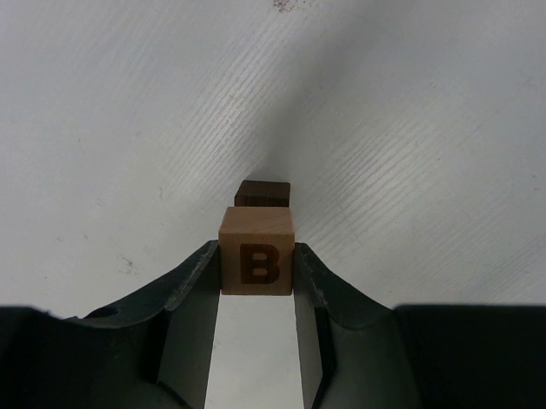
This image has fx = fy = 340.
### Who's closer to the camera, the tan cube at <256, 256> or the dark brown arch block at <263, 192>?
Closer: the tan cube

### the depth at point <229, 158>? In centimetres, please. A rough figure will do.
Close to 20 centimetres.

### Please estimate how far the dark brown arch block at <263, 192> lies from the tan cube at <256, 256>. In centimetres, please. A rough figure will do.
Looks like 6 centimetres.

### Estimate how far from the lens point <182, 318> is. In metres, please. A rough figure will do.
Point <182, 318> sits about 0.08 metres away.

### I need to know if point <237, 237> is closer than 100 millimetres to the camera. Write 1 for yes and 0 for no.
0

